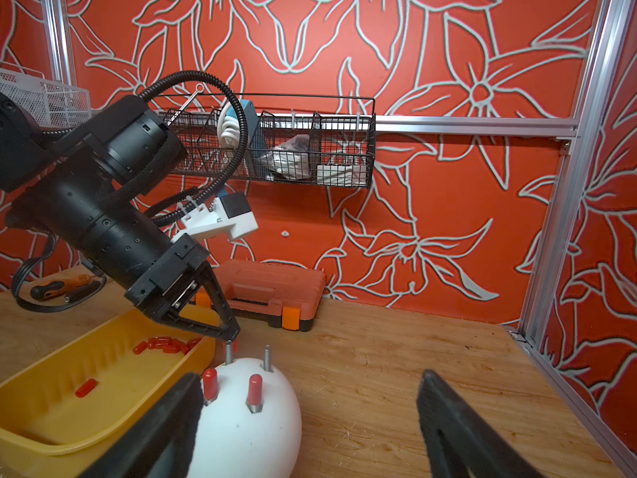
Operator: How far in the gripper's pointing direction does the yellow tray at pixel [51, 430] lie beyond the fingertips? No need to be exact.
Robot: Close to 12 cm.
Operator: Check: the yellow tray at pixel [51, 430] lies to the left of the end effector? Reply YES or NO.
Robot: YES
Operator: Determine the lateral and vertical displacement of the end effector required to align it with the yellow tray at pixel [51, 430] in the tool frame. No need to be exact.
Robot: Go 30 cm left and 25 cm down.
